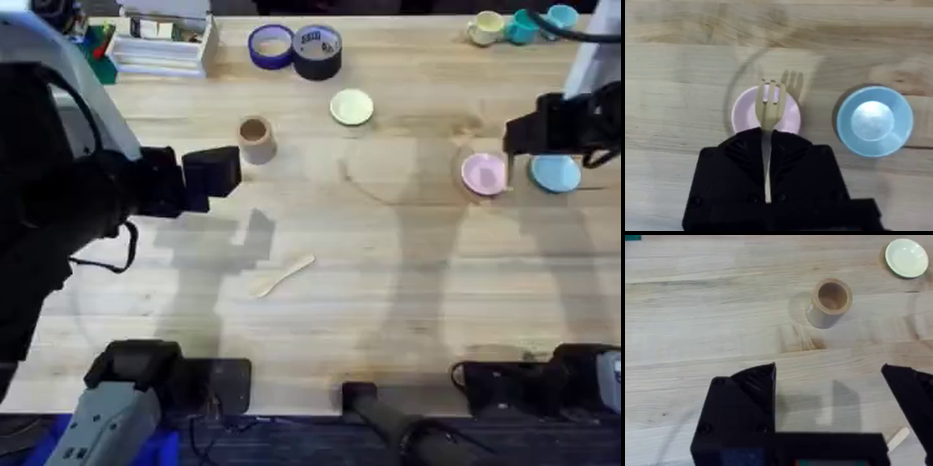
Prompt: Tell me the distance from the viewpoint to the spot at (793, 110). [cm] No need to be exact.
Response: Roughly 26cm.

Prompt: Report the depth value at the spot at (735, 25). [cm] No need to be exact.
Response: Around 26cm.

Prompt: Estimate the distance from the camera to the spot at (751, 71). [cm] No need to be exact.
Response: That's 27cm.

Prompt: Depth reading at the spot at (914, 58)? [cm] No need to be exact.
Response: That's 26cm.

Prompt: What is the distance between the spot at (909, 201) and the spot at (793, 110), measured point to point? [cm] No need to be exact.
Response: It's about 18cm.

